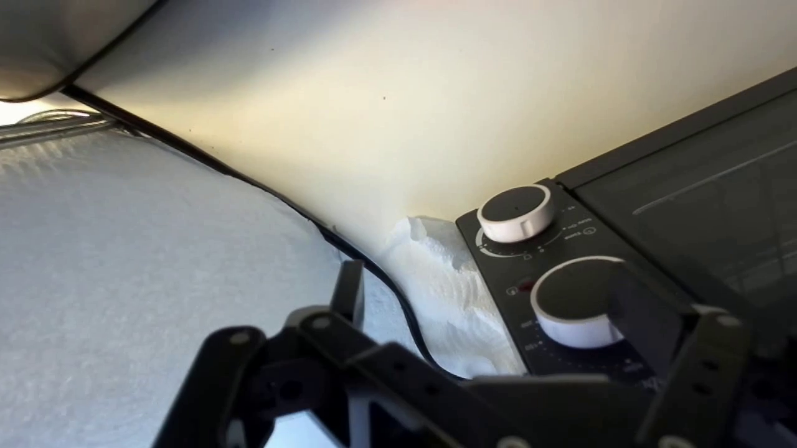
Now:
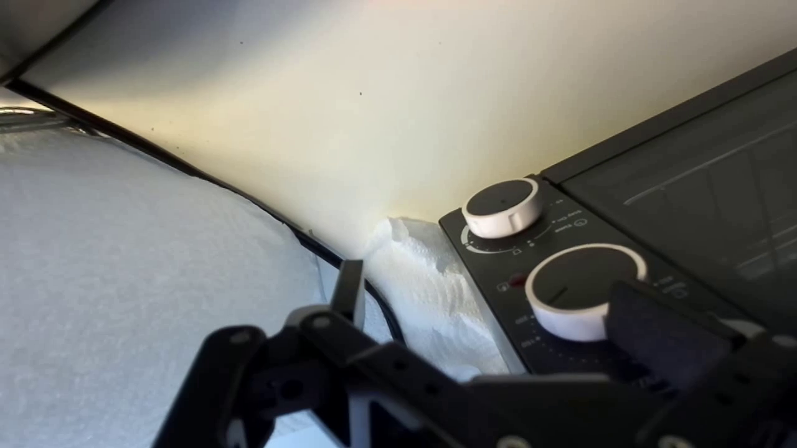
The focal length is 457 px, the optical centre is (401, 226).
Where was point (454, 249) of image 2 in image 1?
[468, 249]
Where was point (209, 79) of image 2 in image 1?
[242, 84]
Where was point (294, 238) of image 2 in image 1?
[319, 234]
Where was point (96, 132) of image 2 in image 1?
[139, 133]
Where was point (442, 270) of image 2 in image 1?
[458, 267]
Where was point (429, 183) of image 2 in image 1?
[448, 184]
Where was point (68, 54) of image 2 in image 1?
[114, 60]
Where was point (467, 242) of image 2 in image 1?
[481, 245]
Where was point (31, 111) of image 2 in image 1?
[81, 112]
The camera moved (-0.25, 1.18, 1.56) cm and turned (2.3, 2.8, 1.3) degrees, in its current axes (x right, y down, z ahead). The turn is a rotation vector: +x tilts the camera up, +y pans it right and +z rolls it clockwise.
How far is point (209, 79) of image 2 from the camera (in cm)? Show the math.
In image 1: (242, 84)
Lens distortion: small
With the camera's turn undone = (242, 84) rotated by (-2.3, -2.8, -1.3) degrees = (215, 105)
Shift in y = 105 - 79 = 26 px
Pixels from centre = 105 - 226 = -121 px
Depth = (focal length * move down - pixels from centre * move ahead) / shift = (457 * 1.18 - (-121) * 1.56) / 26 = (539.26 - (-188.76)) / 26 = 728.02 / 26 = 28.0 cm
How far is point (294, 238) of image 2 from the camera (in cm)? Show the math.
In image 1: (319, 234)
Lens distortion: small
With the camera's turn undone = (319, 234) rotated by (-2.3, -2.8, -1.3) degrees = (296, 255)
Shift in y = 255 - 238 = 17 px
Pixels from centre = 255 - 226 = 29 px
Depth = (focal length * move down - pixels from centre * move ahead) / shift = (457 * 1.18 - 29 * 1.56) / 17 = (539.26 - 45.24) / 17 = 494.02 / 17 = 29.1 cm
